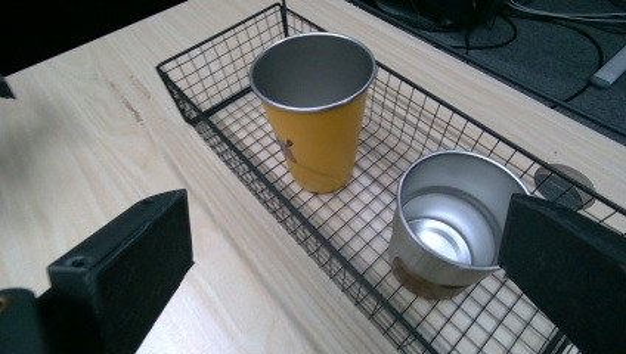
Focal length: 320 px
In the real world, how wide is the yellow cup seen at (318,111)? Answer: about 0.07m
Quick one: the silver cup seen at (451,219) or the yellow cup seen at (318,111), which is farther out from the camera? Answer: the silver cup
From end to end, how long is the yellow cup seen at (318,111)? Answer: about 0.11m
